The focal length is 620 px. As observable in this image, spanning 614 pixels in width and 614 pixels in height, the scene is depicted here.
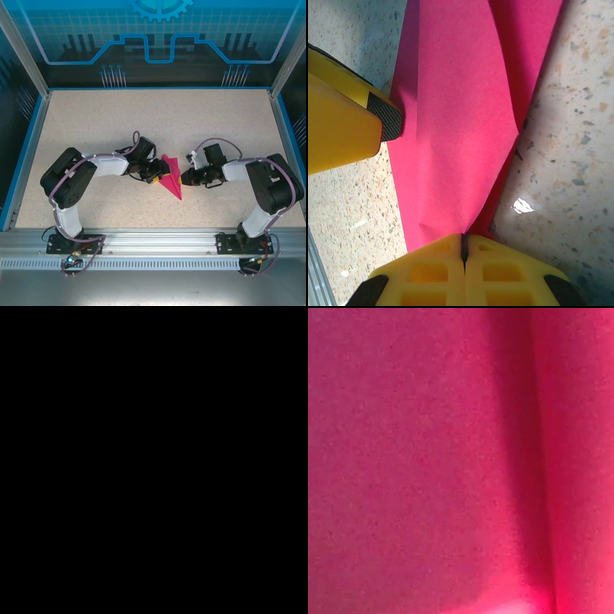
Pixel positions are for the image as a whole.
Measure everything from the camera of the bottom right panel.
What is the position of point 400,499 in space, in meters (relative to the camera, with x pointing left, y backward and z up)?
(0.008, -0.080, -0.005)

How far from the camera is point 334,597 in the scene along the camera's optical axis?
7.8 cm

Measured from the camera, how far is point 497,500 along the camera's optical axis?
0.294ft

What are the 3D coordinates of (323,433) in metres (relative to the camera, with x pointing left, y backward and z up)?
(0.015, -0.071, 0.003)

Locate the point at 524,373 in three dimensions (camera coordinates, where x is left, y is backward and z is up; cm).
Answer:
(-0.9, -8.5, 1.2)

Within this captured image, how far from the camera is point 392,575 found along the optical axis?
0.272 feet

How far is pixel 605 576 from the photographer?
0.097m

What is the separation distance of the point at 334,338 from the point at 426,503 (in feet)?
0.083

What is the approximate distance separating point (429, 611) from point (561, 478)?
0.028m

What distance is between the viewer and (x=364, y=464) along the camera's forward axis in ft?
0.246

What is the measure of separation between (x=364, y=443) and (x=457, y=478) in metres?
0.015

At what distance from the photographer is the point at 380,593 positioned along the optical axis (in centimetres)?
8.3

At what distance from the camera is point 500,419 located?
8.5 centimetres

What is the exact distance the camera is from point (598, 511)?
3.62 inches

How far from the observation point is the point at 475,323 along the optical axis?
0.078 metres
